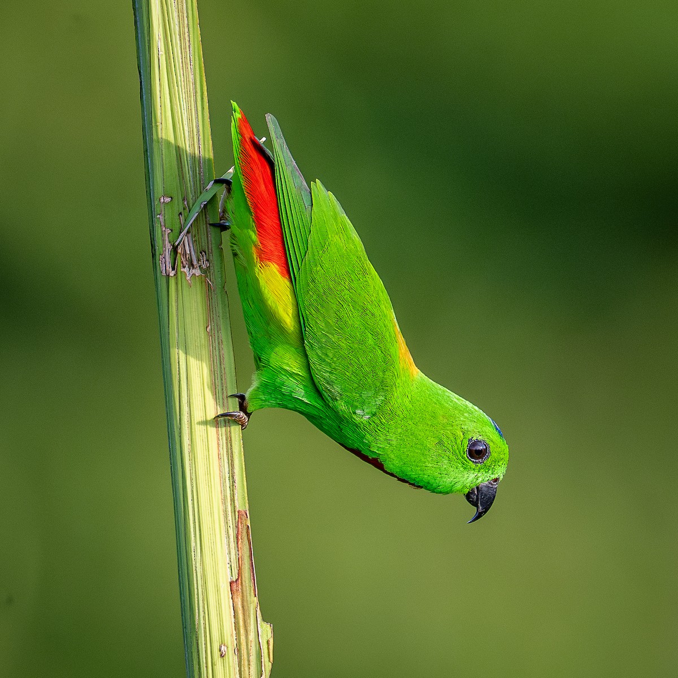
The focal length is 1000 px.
At full length, the green parrot measures close to 12.0 cm.
